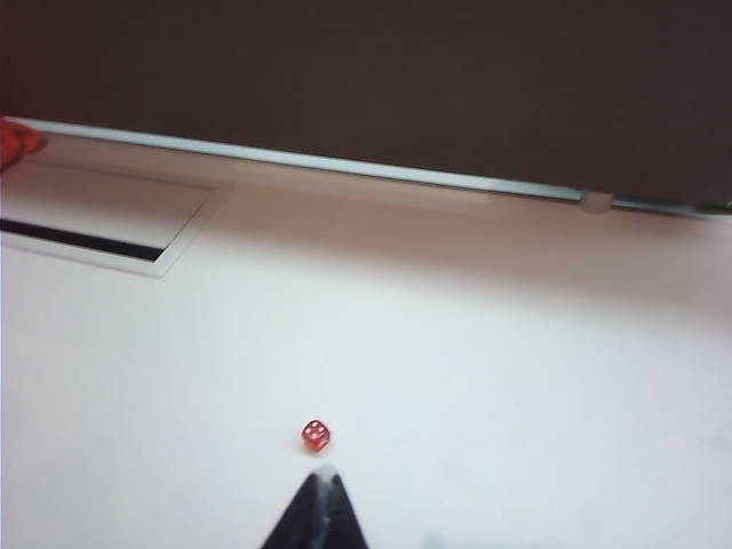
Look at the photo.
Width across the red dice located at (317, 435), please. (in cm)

1.6 centimeters

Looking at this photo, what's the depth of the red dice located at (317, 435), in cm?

28.9 centimeters

